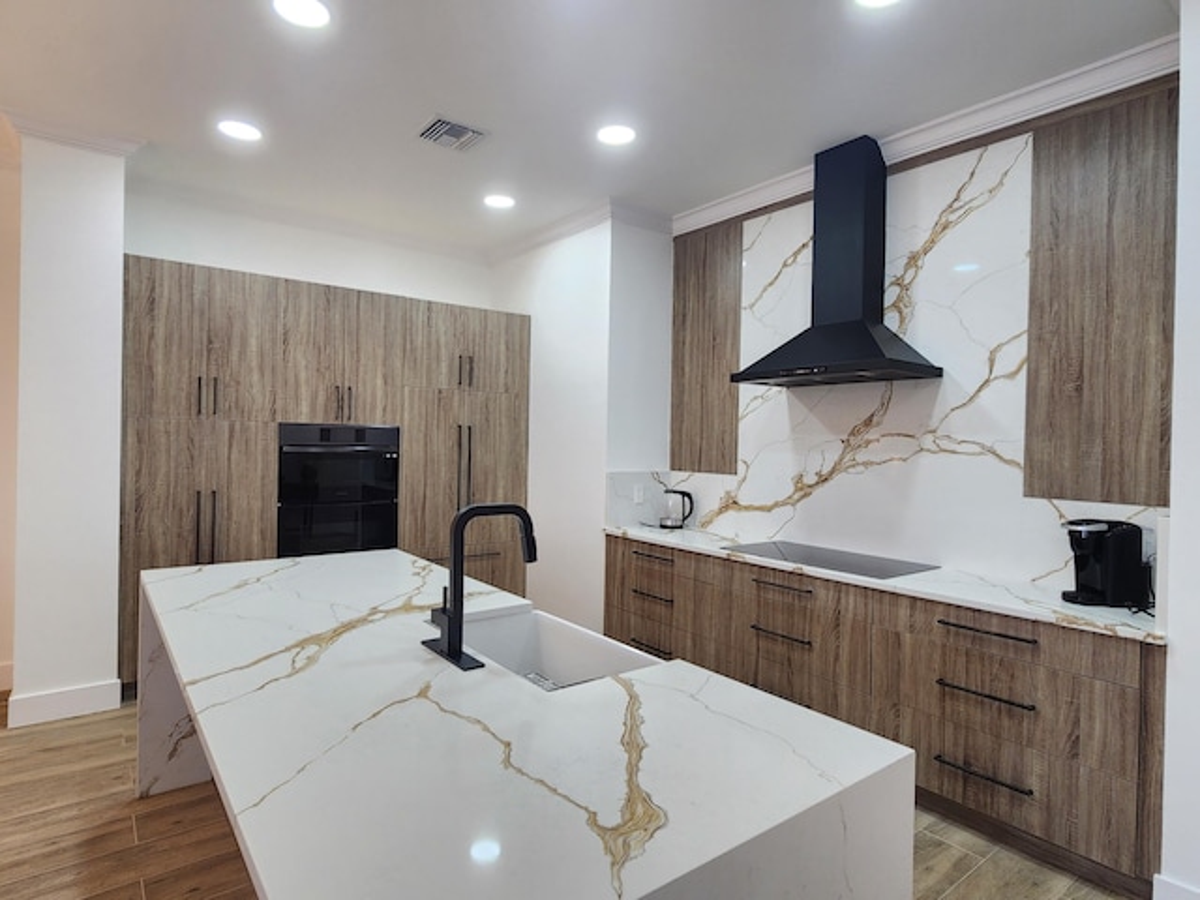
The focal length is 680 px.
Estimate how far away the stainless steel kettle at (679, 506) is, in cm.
406.6
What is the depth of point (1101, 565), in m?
2.209
